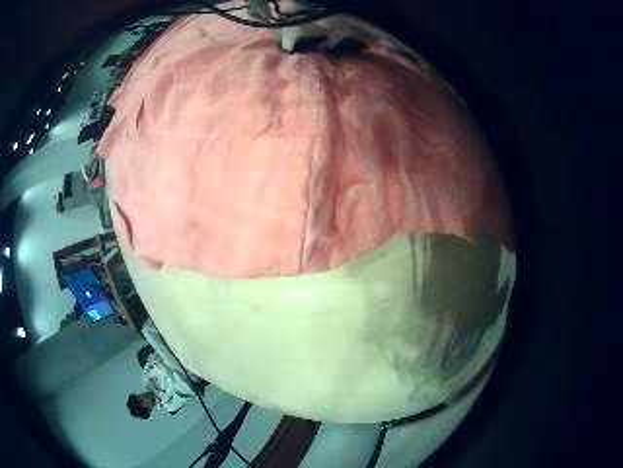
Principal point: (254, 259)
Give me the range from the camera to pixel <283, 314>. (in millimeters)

Around 78 millimeters

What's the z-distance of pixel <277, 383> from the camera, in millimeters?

Around 109 millimeters

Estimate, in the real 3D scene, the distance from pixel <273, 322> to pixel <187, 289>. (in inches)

Around 3.5 inches

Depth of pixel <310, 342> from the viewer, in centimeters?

Around 7.4 centimeters

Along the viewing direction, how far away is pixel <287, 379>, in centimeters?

Around 9.9 centimeters

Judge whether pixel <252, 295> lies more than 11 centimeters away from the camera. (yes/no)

No

